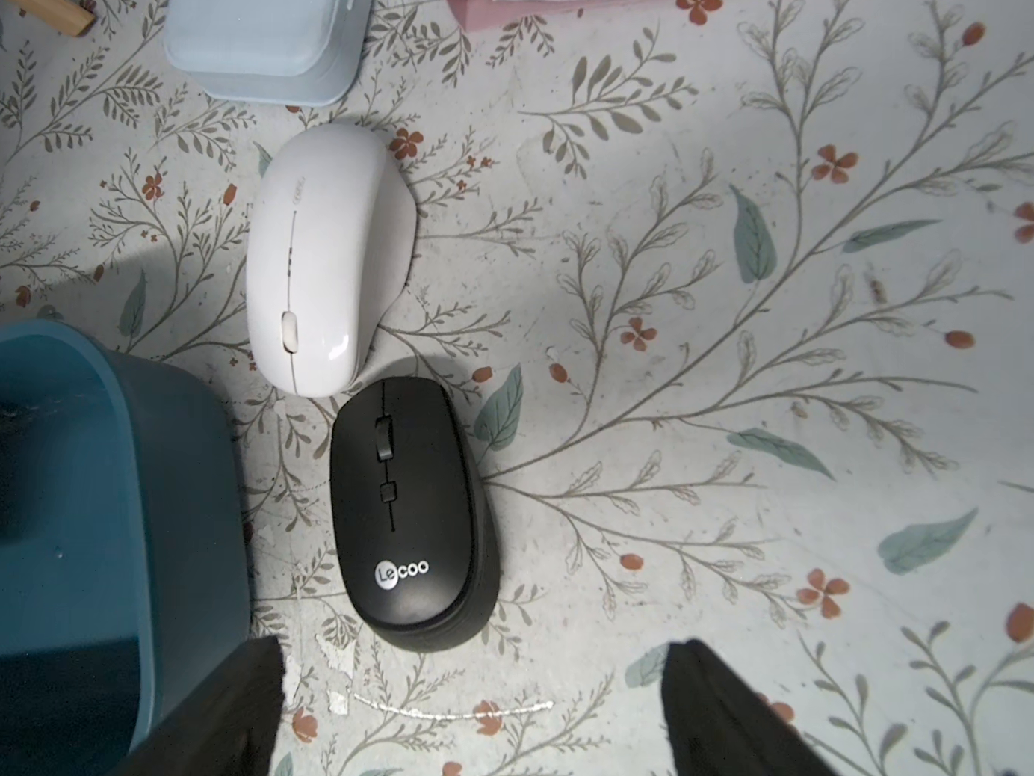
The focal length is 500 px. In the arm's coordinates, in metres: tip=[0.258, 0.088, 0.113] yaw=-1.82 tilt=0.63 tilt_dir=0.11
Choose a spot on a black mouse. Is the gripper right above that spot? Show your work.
Black mouse: pixel (417, 545)
Going straight down, the gripper lands at: (547, 550)
Error right in the image ≈ -0.042 m
Error up in the image ≈ 0.006 m
Image right, in the arm's axes = (cos(yaw), sin(yaw)) = (cos(-1.82), sin(-1.82)) = (-0.247, -0.969)
Image up, in the arm's axes = (-sin(yaw), cos(yaw)) = (0.969, -0.247)
Move = error right * image right + error up * image up = -0.042 * (-0.247, -0.969) + 0.006 * (0.969, -0.247) = (0.016, 0.039) m
Goal = tip + move = (0.258, 0.088) + (0.016, 0.039) = (0.274, 0.127) m
Length of the move = sqrt(0.016^2 + 0.039^2) = 0.042 m
Lined up (within 0.02 m)? 0.042 >= 0.02, so no
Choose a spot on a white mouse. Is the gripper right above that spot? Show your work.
White mouse: pixel (332, 221)
Going straight down, the gripper lands at: (547, 550)
Error right in the image ≈ -0.079 m
Error up in the image ≈ 0.119 m
Image right, in the arm's axes = (cos(yaw), sin(yaw)) = (cos(-1.82), sin(-1.82)) = (-0.247, -0.969)
Image up, in the arm's axes = (-sin(yaw), cos(yaw)) = (0.969, -0.247)
Move = error right * image right + error up * image up = -0.079 * (-0.247, -0.969) + 0.119 * (0.969, -0.247) = (0.135, 0.047) m
Goal = tip + move = (0.258, 0.088) + (0.135, 0.047) = (0.393, 0.135) m
Length of the move = sqrt(0.135^2 + 0.047^2) = 0.143 m
Lined up (within 0.02 m)? 0.143 >= 0.02, so no
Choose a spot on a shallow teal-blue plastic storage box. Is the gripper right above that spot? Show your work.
Shallow teal-blue plastic storage box: pixel (88, 610)
Going straight down, the gripper lands at: (547, 550)
Error right in the image ≈ -0.224 m
Error up in the image ≈ -0.037 m
Image right, in the arm's axes = (cos(yaw), sin(yaw)) = (cos(-1.82), sin(-1.82)) = (-0.247, -0.969)
Image up, in the arm's axes = (-sin(yaw), cos(yaw)) = (0.969, -0.247)
Move = error right * image right + error up * image up = -0.224 * (-0.247, -0.969) + (-0.037) * (0.969, -0.247) = (0.019, 0.226) m
Goal = tip + move = (0.258, 0.088) + (0.019, 0.226) = (0.277, 0.314) m
Length of the move = sqrt(0.019^2 + 0.226^2) = 0.227 m
Lined up (within 0.02 m)? 0.227 >= 0.02, so no
